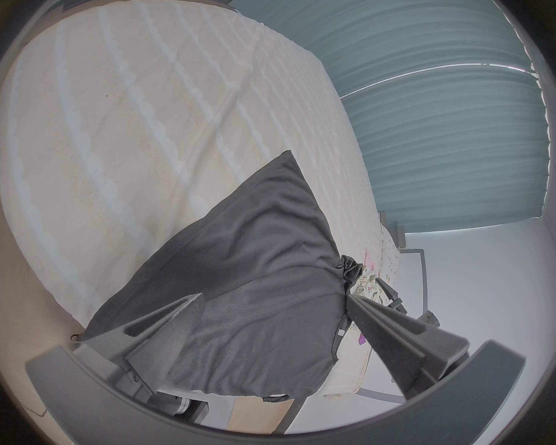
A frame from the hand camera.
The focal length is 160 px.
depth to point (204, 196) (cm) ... 17
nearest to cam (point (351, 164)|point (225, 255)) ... point (225, 255)
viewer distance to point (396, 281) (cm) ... 125
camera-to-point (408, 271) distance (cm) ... 125
